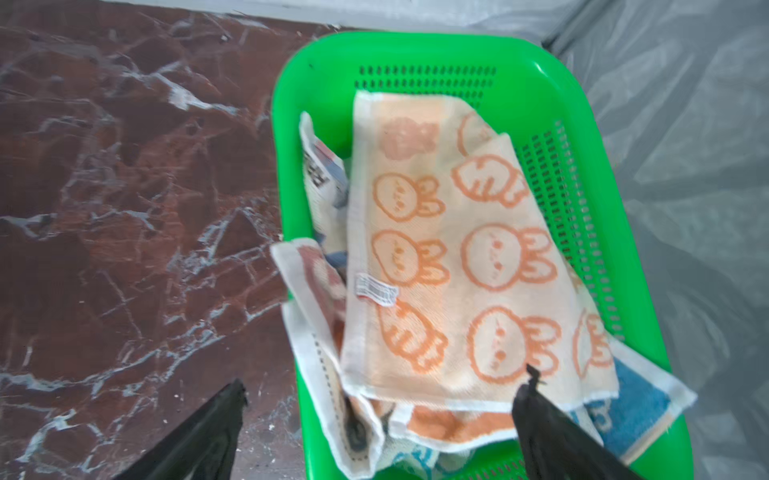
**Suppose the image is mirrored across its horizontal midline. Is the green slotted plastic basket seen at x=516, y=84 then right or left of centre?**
right

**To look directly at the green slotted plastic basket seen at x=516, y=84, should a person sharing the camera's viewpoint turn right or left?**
right

